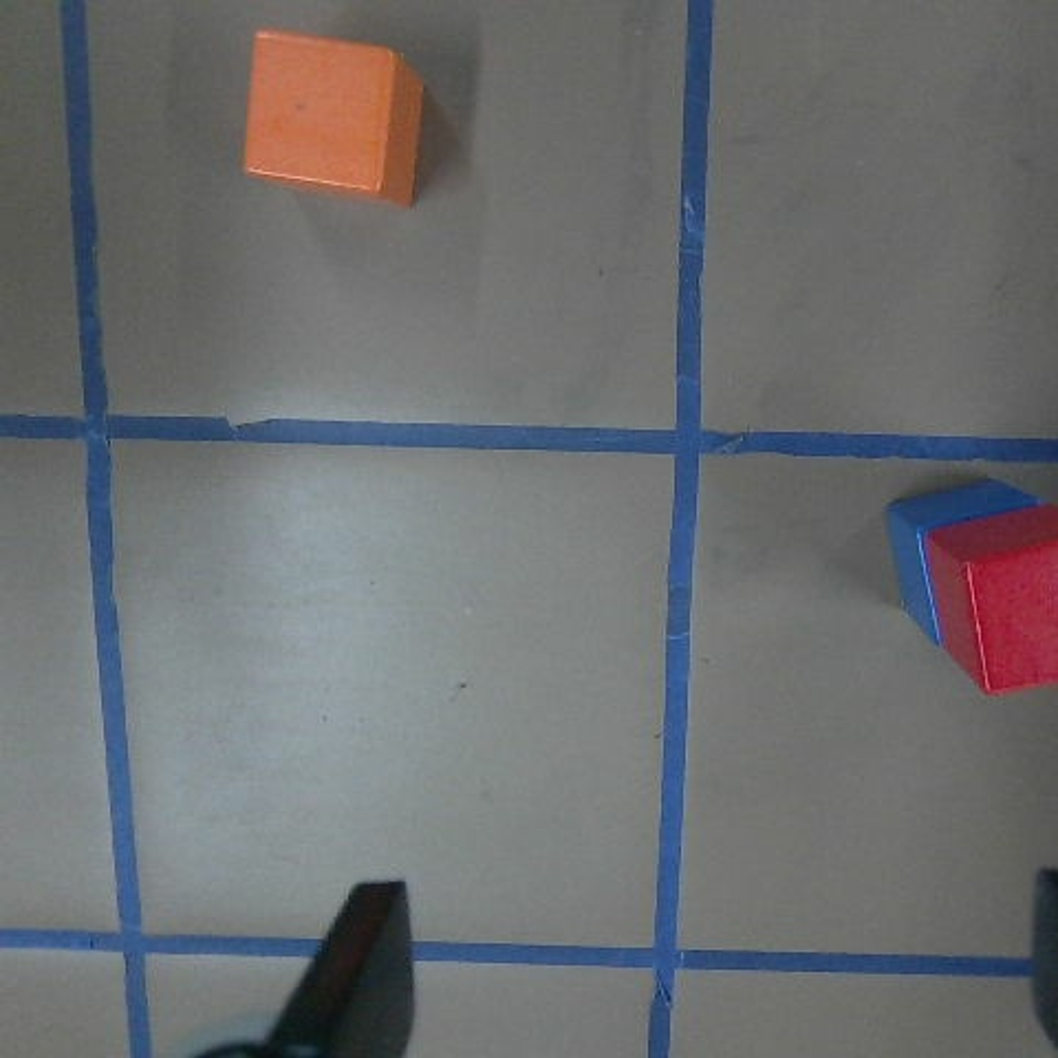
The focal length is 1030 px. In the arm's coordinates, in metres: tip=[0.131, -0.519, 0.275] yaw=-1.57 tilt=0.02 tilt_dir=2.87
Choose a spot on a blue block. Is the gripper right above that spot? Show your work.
Blue block: pixel (915, 516)
Spot straight below the gripper: (672, 582)
Offset right in the picture ≈ 0.094 m
Offset up in the picture ≈ 0.030 m
Picture right, in the arm's axes = (cos(yaw), sin(yaw)) = (cos(-1.57), sin(-1.57)) = (0.001, -1.000)
Picture up, in the arm's axes = (-sin(yaw), cos(yaw)) = (1.000, 0.001)
Move = offset right * picture right + offset up * picture up = 0.094 * (0.001, -1.000) + 0.030 * (1.000, 0.001) = (0.030, -0.094) m
New position = tip + move = (0.131, -0.519) + (0.030, -0.094) = (0.161, -0.613) m
Length of the move = sqrt(0.030^2 + (-0.094)^2) = 0.099 m
Lined up (within 0.02 m)? 0.099 >= 0.02, so no
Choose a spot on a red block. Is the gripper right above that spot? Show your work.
Red block: pixel (1023, 578)
Spot straight below the gripper: (672, 582)
Offset right in the picture ≈ 0.114 m
Offset up in the picture ≈ 0.016 m
Picture right, in the arm's axes = (cos(yaw), sin(yaw)) = (cos(-1.57), sin(-1.57)) = (0.001, -1.000)
Picture up, in the arm's axes = (-sin(yaw), cos(yaw)) = (1.000, 0.001)
Move = offset right * picture right + offset up * picture up = 0.114 * (0.001, -1.000) + 0.016 * (1.000, 0.001) = (0.016, -0.114) m
New position = tip + move = (0.131, -0.519) + (0.016, -0.114) = (0.147, -0.633) m
Length of the move = sqrt(0.016^2 + (-0.114)^2) = 0.115 m
Lined up (within 0.02 m)? 0.115 >= 0.02, so no
